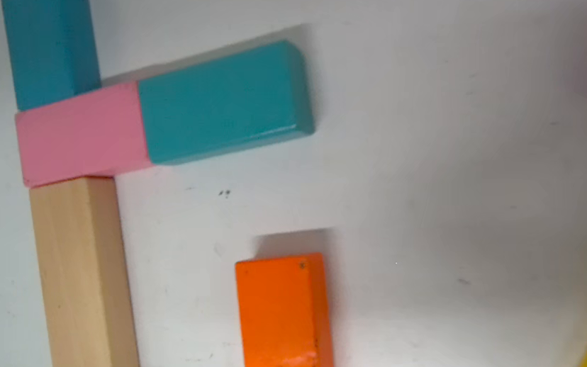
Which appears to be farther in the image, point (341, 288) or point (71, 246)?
point (71, 246)

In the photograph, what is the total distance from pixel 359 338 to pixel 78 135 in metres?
0.13

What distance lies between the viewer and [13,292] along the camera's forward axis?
227 millimetres

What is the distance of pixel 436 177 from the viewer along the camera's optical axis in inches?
6.12

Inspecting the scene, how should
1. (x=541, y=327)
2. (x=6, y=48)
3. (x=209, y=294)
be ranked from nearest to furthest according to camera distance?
(x=541, y=327) < (x=209, y=294) < (x=6, y=48)

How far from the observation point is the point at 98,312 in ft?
0.63

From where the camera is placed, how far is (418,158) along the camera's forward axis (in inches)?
6.22

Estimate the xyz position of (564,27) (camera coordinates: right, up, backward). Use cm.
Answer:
(8.5, 4.5, -14.1)

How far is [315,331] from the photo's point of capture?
15.8cm

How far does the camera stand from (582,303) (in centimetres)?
13.6

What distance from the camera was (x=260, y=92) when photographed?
166 mm

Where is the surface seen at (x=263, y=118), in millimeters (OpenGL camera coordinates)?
(-8, 20, -166)

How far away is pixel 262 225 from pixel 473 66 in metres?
0.09

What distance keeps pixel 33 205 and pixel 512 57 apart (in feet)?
0.61

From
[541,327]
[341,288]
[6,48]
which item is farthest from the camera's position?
[6,48]

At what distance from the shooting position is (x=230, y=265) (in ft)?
0.61

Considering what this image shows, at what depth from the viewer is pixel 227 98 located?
0.17 m

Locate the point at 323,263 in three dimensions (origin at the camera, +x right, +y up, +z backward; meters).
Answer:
(0.012, -0.027, -0.170)

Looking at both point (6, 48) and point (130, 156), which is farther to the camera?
point (6, 48)

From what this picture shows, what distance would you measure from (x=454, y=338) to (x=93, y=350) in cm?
13.7

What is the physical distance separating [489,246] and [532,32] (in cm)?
6.5

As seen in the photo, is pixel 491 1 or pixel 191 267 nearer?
pixel 491 1

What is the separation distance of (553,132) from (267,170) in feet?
0.33
